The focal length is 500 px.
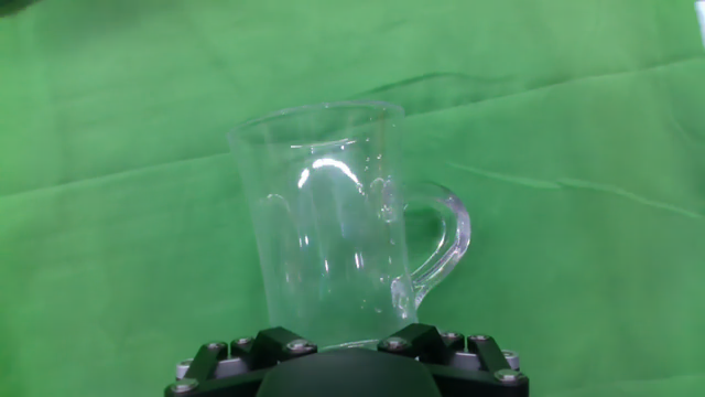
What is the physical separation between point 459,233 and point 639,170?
115mm

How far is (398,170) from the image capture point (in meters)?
0.301

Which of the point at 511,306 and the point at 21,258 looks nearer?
the point at 511,306

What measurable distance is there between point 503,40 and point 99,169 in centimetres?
27.6

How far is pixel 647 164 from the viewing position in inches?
11.88

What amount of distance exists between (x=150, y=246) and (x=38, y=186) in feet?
0.288

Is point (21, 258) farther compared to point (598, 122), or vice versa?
point (21, 258)

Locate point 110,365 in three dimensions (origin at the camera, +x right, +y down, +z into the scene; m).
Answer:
(-0.164, 0.115, 0.336)

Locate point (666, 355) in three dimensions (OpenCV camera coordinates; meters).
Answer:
(0.188, 0.097, 0.301)

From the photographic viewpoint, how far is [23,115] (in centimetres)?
33.8

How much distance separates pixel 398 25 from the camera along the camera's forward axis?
316 mm

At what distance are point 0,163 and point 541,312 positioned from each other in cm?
37.1

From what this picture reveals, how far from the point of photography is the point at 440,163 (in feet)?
1.032

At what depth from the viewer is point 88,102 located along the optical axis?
334 millimetres

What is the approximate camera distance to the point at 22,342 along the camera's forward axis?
0.340 metres

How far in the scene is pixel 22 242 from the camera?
13.36 inches

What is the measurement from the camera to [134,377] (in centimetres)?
33.4

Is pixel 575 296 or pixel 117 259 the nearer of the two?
pixel 575 296

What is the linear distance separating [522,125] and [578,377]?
0.159 m

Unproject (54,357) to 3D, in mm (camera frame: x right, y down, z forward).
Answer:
(-204, 111, 339)
